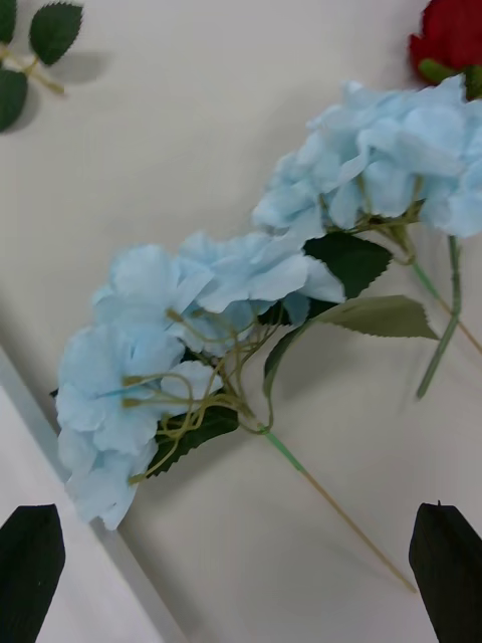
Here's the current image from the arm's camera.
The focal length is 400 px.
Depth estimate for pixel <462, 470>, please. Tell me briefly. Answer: Estimated at 11.4 inches.
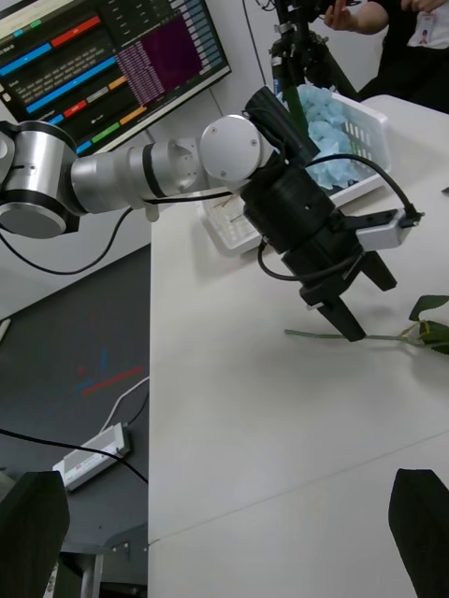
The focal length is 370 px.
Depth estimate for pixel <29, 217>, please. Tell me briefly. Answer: Estimated at 16.5 inches.
